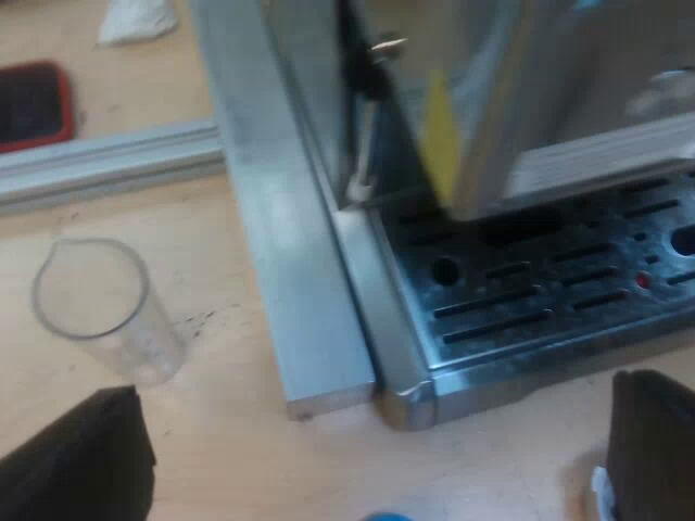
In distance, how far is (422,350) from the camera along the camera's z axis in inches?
14.58

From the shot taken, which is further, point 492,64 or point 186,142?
point 186,142

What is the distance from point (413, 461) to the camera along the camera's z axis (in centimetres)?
39.9

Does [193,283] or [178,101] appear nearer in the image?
[193,283]

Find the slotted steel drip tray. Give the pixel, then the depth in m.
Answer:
(521,315), 0.383 m

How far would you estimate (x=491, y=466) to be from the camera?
401mm

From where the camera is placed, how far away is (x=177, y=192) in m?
0.470

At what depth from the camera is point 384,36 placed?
9.36 inches

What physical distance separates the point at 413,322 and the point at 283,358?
0.076 meters

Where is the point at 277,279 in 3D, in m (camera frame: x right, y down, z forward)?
(-0.047, 0.001, 0.391)

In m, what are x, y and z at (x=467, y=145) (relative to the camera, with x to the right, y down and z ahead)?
(0.031, -0.037, 0.184)

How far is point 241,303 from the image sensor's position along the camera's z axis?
43.8 cm

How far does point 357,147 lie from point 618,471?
0.263 meters

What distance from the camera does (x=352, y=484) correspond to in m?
0.392

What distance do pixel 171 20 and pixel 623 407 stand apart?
20.05 inches

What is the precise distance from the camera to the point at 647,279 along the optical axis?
39.7 cm

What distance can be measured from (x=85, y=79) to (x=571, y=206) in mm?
370
